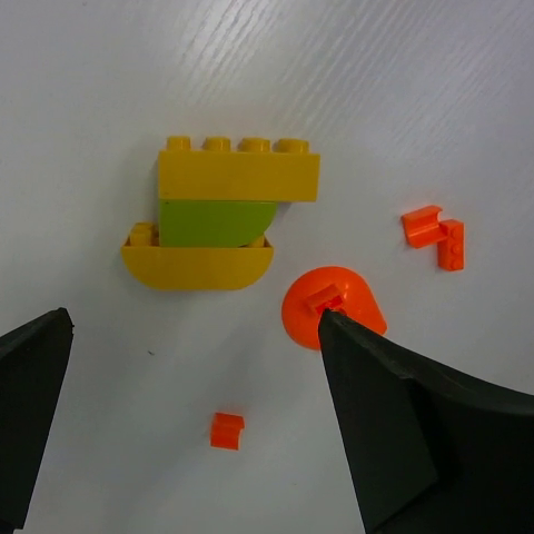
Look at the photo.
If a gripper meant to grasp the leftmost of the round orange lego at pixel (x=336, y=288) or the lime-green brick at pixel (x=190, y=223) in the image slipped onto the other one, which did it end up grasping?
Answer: The round orange lego.
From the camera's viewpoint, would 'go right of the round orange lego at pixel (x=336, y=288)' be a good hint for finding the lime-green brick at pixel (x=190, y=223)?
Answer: No.
